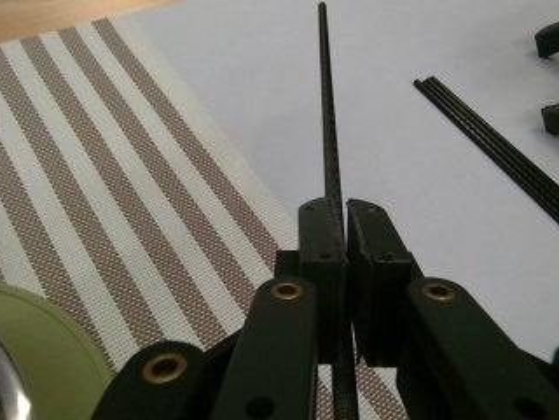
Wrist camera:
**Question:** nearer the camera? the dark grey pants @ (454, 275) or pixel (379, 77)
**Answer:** Not in frame.

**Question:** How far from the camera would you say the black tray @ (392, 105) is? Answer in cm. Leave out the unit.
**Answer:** No black tray visible.

